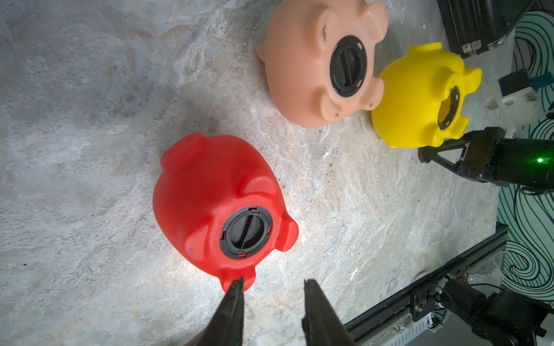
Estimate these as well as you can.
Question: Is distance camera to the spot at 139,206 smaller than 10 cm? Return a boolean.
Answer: false

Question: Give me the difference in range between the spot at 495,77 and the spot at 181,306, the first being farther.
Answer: 20.1 cm

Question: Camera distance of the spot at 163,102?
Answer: 19.7 cm

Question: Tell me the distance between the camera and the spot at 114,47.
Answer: 17.7 cm

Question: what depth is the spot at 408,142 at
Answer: 25.4 cm

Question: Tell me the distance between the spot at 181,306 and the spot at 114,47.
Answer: 26.4 cm

